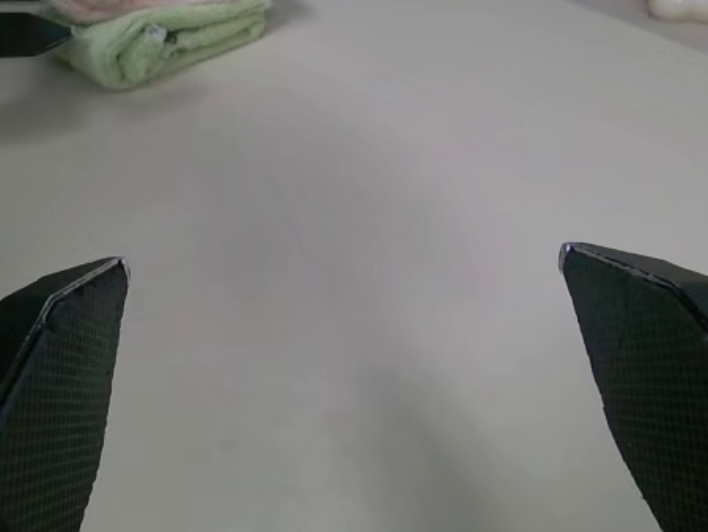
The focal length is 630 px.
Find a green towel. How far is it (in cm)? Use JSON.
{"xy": [125, 52], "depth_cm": 42.1}
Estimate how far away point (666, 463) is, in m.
0.07
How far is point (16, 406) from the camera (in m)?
0.06
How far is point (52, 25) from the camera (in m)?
0.37
